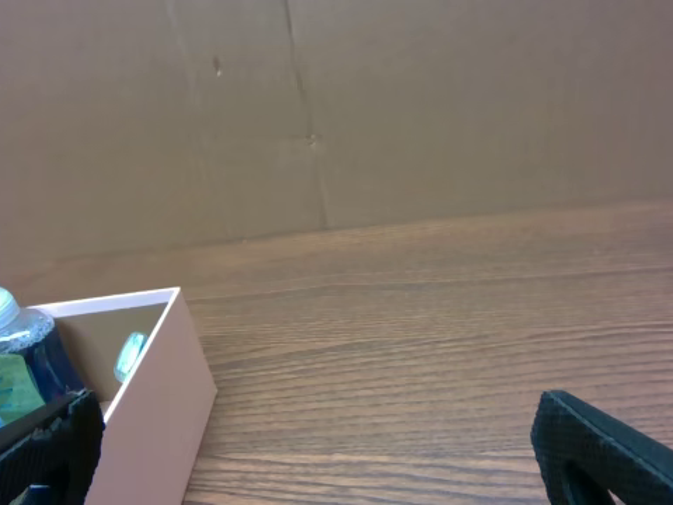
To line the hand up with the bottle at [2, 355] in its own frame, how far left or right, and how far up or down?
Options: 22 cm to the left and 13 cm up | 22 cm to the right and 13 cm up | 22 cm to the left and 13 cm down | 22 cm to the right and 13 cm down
22 cm to the left and 13 cm down

